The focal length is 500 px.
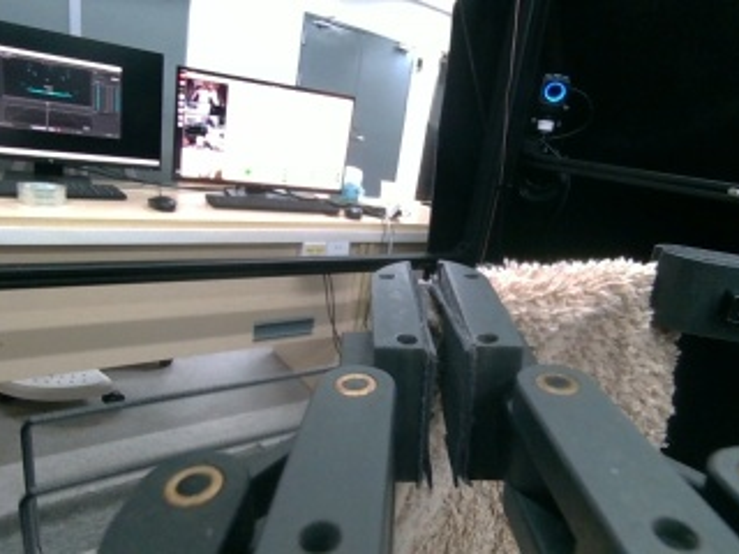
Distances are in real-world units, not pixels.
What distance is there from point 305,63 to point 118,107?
2.106m

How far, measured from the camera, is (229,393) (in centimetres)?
190.4

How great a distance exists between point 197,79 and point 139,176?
37.2 centimetres

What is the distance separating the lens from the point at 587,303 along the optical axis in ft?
0.536

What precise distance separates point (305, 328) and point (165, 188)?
0.662 m

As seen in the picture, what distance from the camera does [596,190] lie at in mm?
1381

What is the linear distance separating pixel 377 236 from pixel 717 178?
0.947m

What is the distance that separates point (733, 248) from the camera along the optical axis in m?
1.107

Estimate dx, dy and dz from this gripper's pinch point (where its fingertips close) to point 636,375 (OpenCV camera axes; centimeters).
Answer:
(7.9, 2.5, 5.3)

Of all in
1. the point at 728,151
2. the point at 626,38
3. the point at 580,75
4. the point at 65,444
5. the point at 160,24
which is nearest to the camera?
the point at 728,151

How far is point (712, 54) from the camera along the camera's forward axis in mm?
1114

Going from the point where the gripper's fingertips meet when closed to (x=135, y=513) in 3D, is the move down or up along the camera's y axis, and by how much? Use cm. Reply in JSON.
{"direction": "down", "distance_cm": 1.6}

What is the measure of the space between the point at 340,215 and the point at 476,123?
573 millimetres

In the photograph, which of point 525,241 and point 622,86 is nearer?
point 622,86

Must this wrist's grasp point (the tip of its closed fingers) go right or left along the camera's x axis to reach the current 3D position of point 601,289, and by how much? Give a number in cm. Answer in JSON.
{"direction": "right", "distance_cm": 6.6}

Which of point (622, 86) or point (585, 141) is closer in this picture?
point (622, 86)

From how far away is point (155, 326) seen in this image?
4.603 feet

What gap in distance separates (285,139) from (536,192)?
870mm

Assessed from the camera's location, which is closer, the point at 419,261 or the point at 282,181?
the point at 419,261

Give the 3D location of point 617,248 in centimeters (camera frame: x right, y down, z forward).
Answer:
(66.9, -7.8, 134.3)

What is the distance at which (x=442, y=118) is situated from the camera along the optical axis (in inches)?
52.34

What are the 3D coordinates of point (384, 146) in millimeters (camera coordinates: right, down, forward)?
(117, -1018, 3912)

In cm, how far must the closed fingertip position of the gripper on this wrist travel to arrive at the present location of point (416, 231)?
167.2

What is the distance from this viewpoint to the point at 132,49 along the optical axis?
4.868ft

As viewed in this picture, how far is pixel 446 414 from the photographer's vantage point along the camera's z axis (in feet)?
0.292

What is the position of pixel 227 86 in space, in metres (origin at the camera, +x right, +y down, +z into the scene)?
(-0.455, -0.610, 1.602)

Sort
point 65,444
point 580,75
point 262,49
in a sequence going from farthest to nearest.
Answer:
point 262,49 → point 65,444 → point 580,75
